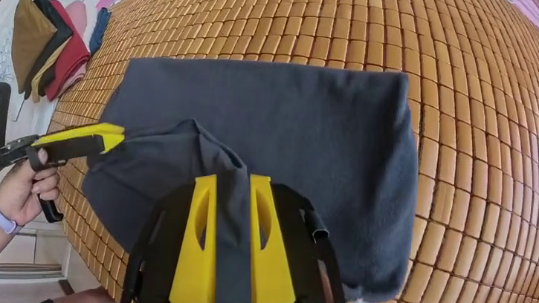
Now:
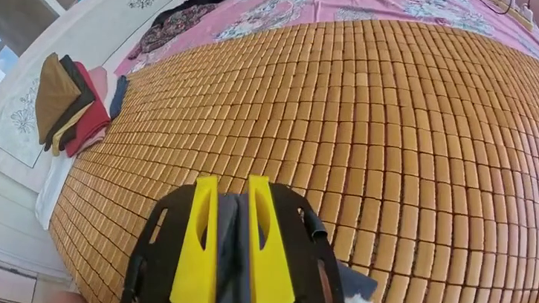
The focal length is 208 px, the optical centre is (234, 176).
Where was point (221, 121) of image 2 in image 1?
[212, 39]
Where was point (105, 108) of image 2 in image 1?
[84, 41]
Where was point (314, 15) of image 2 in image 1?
out of view
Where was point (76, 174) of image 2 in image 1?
[59, 118]
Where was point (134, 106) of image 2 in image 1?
[116, 36]
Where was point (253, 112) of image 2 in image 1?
[249, 27]
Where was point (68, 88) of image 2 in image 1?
[43, 26]
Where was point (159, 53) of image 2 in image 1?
out of view
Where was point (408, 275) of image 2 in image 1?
[424, 218]
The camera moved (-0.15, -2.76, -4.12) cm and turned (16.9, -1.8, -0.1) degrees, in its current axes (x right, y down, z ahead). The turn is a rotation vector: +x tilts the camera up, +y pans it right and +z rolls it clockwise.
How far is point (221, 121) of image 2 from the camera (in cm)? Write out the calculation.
Same point in image 1: (212, 39)
Lens distortion: too large to triangulate
Estimated depth: about 44.0 cm
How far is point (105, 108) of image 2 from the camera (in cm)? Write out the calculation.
Same point in image 1: (84, 41)
Lens distortion: too large to triangulate
Estimated depth: about 70.0 cm
